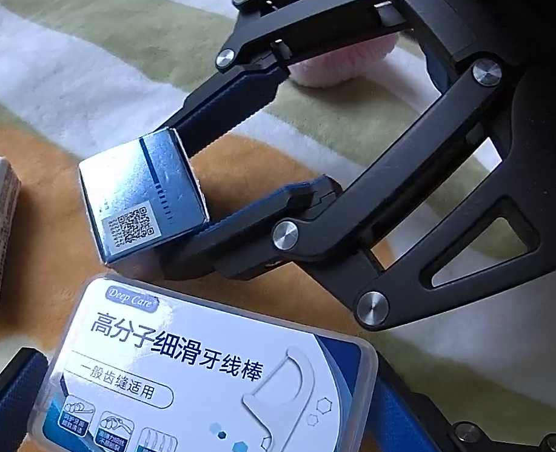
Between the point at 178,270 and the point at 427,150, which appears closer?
the point at 427,150

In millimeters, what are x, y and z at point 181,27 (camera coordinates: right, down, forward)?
(-56, -128, 210)

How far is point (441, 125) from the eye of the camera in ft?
0.248

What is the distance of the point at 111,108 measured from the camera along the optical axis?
0.170 meters

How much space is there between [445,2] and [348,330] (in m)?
0.109

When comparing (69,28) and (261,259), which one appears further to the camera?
(69,28)

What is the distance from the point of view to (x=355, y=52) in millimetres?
189

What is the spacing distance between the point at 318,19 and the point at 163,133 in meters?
0.061

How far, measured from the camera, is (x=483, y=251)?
0.554 feet

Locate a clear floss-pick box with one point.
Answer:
[208, 411]

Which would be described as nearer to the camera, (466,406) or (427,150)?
(427,150)

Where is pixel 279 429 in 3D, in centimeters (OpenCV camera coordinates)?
(0.2, 4.8, 7.9)

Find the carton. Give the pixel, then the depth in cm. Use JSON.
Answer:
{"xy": [141, 196], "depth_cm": 10.7}

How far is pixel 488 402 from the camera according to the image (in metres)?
0.120

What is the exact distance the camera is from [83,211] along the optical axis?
0.138m

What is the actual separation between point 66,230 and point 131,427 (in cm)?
9.0

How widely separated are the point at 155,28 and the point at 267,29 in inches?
5.46

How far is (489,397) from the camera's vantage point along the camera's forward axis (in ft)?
0.396

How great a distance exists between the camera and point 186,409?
8.0 cm
